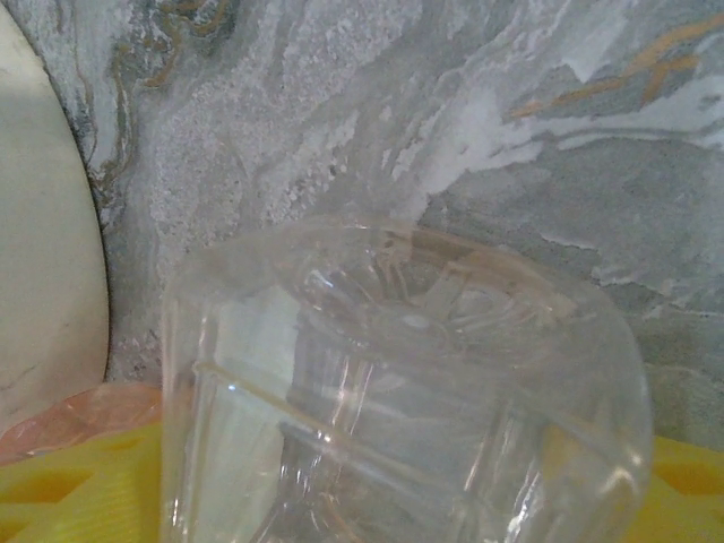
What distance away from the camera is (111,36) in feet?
0.397

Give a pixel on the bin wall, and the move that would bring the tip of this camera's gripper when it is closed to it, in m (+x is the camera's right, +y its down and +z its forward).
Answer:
[39, 250], offset (-0.092, -0.041, 0.030)

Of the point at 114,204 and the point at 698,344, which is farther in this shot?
the point at 114,204

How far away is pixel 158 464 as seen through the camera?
0.262 feet

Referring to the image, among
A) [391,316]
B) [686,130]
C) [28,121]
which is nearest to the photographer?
[686,130]

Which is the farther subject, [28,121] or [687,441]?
[28,121]

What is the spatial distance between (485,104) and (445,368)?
1.98 inches

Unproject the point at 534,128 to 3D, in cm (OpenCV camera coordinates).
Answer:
(3.1, -2.6, 8.0)

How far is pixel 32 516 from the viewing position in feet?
0.189

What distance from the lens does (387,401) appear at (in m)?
0.081

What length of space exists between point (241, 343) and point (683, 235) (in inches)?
3.16

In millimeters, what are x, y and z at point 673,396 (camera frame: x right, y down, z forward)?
(57, 23, 80)

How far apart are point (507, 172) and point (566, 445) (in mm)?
50

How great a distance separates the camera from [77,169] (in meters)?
0.134

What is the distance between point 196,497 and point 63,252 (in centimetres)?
9.5

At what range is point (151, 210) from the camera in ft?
0.428

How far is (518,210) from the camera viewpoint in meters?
0.085

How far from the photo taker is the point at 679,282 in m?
0.076
